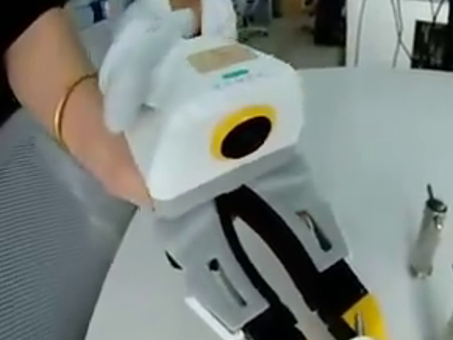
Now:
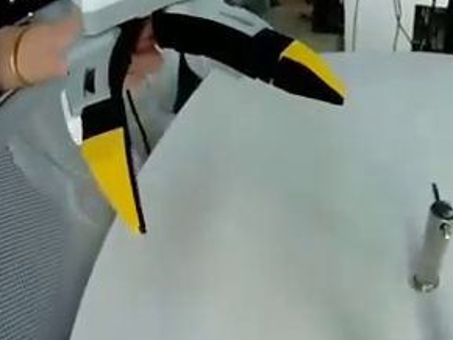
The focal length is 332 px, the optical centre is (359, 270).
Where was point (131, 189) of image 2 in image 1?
moved
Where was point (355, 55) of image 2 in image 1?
[357, 70]
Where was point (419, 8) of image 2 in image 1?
[419, 24]
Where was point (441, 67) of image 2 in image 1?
[439, 83]
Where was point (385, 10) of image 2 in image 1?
[386, 26]
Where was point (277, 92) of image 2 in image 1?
hidden
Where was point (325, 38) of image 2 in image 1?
[326, 50]
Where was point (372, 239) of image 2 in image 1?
[373, 233]
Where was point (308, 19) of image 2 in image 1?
[310, 31]
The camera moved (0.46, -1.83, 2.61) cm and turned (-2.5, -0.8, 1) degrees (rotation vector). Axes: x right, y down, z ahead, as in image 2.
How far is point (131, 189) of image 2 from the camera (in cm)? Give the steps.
Same point in image 1: it moved, so can't triangulate
Depth: about 10.3 cm
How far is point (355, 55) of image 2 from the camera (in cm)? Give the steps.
Same point in image 1: (357, 70)
Lens distortion: too large to triangulate
Depth: about 44.2 cm
